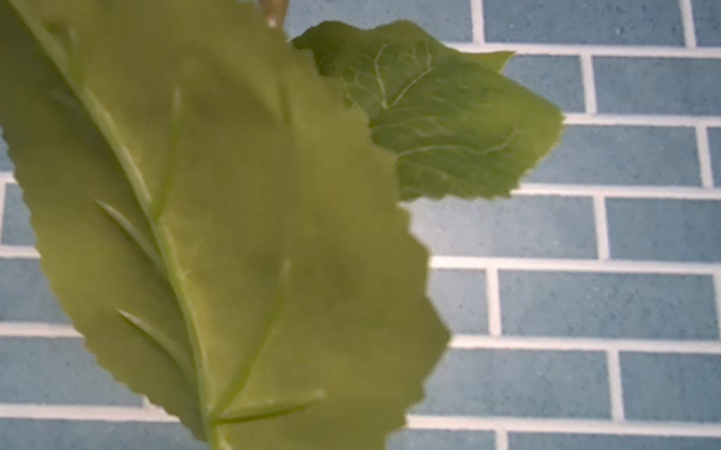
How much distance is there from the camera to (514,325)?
275 millimetres

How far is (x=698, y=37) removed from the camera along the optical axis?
355mm

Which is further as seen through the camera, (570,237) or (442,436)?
(570,237)

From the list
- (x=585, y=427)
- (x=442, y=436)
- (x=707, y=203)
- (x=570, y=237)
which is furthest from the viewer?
(x=707, y=203)

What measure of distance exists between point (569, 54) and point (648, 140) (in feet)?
0.212

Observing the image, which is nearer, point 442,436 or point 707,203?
point 442,436

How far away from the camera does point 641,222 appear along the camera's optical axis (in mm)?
311

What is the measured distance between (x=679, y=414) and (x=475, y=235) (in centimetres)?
13.6

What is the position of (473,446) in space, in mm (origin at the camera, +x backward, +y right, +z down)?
(-251, 57, 110)

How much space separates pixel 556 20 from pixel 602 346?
18.3 cm

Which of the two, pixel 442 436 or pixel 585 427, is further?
pixel 585 427

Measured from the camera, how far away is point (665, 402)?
11.21 inches

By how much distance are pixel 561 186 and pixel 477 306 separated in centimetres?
8.3

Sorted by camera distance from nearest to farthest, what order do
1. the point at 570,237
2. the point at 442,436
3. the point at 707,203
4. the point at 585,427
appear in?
the point at 442,436, the point at 585,427, the point at 570,237, the point at 707,203

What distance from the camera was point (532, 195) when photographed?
0.982 ft

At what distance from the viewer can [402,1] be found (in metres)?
0.315

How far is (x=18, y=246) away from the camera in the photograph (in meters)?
0.214

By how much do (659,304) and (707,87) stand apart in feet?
0.420

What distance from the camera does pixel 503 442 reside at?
25.6 centimetres

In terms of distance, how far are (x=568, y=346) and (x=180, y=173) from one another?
26.4 cm

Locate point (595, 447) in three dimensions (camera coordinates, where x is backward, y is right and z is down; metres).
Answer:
(-0.268, 0.118, 0.111)

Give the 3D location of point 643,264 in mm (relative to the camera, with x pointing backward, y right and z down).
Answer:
(-304, 149, 24)

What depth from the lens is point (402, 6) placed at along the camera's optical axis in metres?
0.314
